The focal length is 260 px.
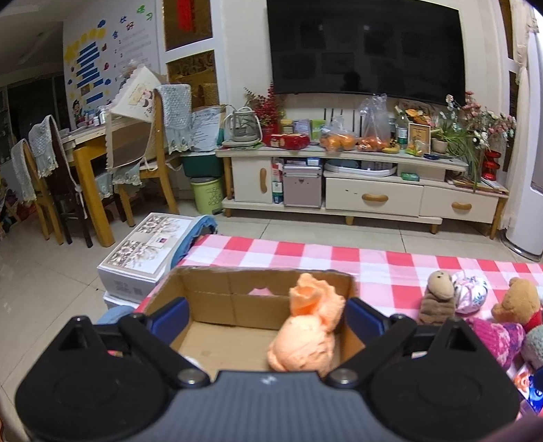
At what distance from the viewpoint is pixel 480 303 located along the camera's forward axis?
26.4 cm

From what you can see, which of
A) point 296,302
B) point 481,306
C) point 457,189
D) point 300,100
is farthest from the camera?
point 300,100

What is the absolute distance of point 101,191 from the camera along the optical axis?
4.429ft

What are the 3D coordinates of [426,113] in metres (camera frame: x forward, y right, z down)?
(1.202, 0.894, -0.638)

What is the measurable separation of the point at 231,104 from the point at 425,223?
1.319m

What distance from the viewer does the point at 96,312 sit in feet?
2.845

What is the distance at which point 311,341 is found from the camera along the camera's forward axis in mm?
215

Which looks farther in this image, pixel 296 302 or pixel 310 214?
pixel 310 214

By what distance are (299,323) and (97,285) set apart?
121.0 centimetres

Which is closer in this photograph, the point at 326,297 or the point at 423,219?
the point at 326,297

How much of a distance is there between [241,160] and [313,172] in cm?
38.8

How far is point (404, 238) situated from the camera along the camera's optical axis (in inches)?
47.35

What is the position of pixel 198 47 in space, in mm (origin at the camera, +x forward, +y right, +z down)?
(1356, -468, -1138)

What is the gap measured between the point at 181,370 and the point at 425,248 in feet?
4.342

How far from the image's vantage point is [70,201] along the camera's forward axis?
53.14 inches

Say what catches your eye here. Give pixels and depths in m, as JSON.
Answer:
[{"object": "box", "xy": [232, 291], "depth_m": 0.285}]

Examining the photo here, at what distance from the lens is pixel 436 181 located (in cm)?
112.9

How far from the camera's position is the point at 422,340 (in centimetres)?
7.5
